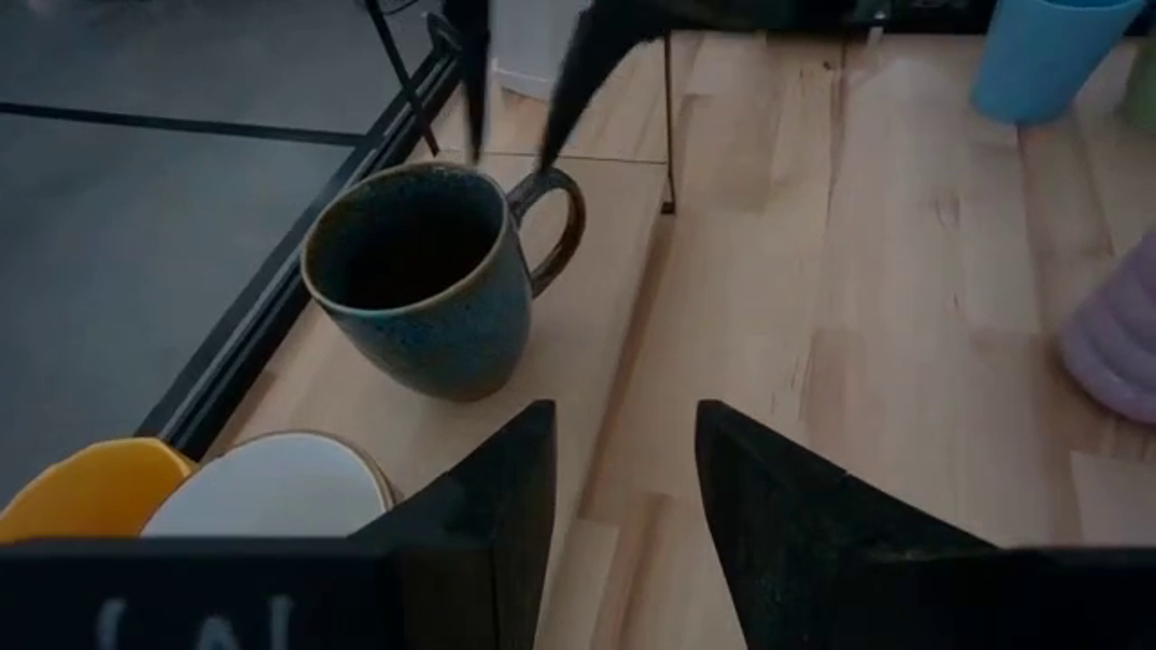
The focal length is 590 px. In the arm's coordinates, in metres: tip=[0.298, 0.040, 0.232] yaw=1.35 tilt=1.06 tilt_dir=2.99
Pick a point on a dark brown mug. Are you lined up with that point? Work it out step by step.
Dark brown mug: at (425, 271)
Going straight down, the gripper lands: below the picture
Offset right in the picture ~ -0.115 m
Offset up in the picture ~ 0.182 m
Picture right, in the arm's axes = (cos(yaw), sin(yaw)) = (cos(1.35), sin(1.35)) = (0.219, 0.976)
Picture up, in the arm's axes = (-sin(yaw), cos(yaw)) = (-0.976, 0.219)
Move = offset right * picture right + offset up * picture up = -0.115 * (0.219, 0.976) + 0.182 * (-0.976, 0.219) = (-0.203, -0.072) m
New position = tip + move = (0.298, 0.040) + (-0.203, -0.072) = (0.095, -0.032) m
Distance to move = sqrt((-0.203)**2 + (-0.072)**2) = 0.215 m
Lined up (within 0.02 m)? 0.215 >= 0.02, so no
